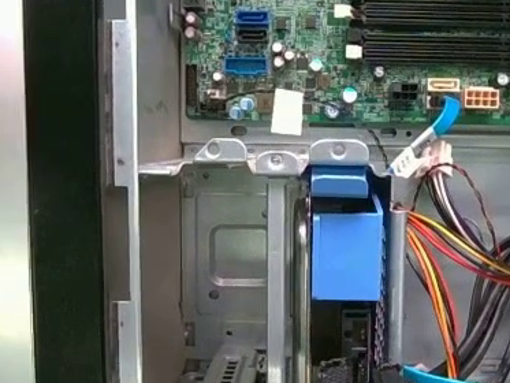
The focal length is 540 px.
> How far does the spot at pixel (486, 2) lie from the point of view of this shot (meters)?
about 0.279 meters
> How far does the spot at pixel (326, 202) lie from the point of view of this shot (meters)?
about 0.162 meters
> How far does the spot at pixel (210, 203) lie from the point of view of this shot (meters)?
about 0.324 meters
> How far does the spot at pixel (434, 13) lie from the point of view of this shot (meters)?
about 0.282 meters
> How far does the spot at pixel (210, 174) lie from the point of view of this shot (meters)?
about 0.322 meters
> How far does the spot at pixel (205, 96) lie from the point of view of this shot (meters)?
about 0.301 meters
